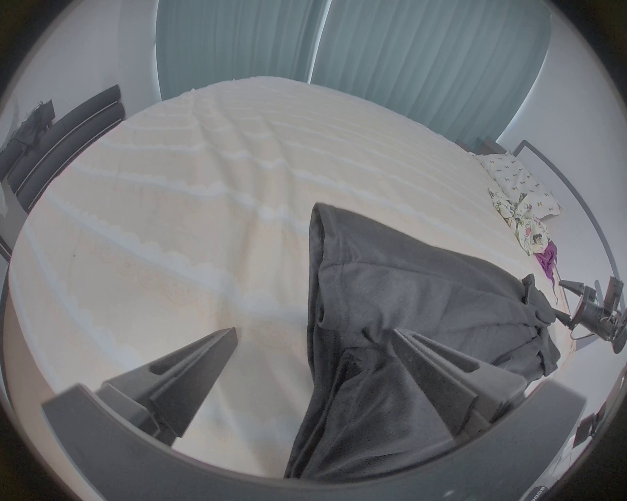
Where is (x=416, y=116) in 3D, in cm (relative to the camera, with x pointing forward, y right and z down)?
(102.8, 86.2, -110.9)

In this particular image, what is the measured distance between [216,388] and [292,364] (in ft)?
0.156

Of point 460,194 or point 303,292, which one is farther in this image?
point 460,194

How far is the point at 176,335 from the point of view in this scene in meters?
0.081

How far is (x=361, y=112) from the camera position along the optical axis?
495 millimetres

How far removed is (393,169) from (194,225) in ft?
0.985

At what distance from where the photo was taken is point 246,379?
0.257ft

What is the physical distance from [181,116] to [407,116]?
157.5cm

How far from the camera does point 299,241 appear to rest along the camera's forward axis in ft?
0.438

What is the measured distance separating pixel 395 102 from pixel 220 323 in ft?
5.498

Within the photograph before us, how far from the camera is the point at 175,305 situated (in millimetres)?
90

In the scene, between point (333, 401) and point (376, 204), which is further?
point (376, 204)

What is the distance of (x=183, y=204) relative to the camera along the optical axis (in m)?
0.127

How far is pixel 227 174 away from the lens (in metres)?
0.157

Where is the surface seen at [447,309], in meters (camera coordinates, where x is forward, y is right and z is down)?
(0.129, 0.128, 0.057)

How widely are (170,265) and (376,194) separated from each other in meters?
0.225

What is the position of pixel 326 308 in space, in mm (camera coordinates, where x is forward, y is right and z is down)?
(103, 9, 37)

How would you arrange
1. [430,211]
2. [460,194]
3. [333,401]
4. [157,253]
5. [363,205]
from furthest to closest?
[460,194], [430,211], [363,205], [157,253], [333,401]

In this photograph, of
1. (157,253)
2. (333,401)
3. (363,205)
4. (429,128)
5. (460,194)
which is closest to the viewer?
(333,401)

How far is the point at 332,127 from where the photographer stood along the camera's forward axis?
0.309 meters

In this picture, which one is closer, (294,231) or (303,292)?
(303,292)

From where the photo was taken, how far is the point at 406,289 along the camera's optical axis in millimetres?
126

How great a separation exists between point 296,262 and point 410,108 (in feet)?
5.430
